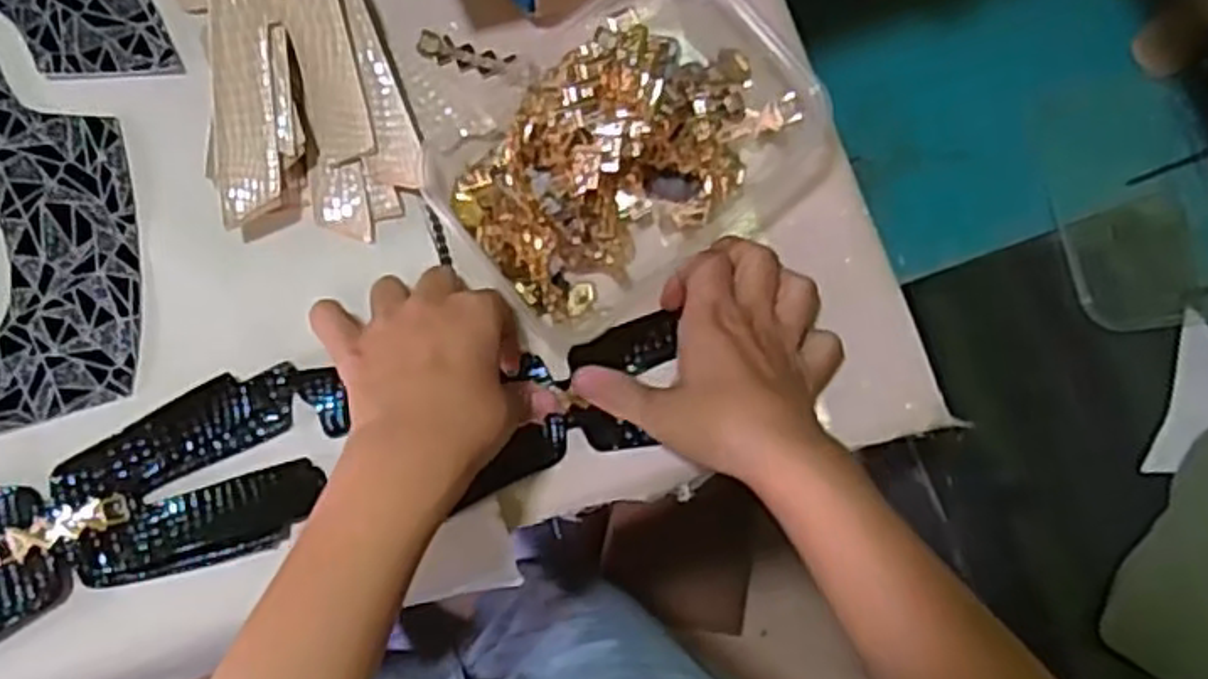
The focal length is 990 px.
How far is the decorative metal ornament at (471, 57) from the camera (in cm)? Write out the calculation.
Endpoints: (416, 42), (507, 69)
Actual size: about 4.8 cm
Size in pixels = sqrt((507 - 416)^2 + (69 - 42)^2) = 95 px
Distance from the camera = focal length * actual size / size in pixels = 990 * 4.8 / 95 = 50.0 cm
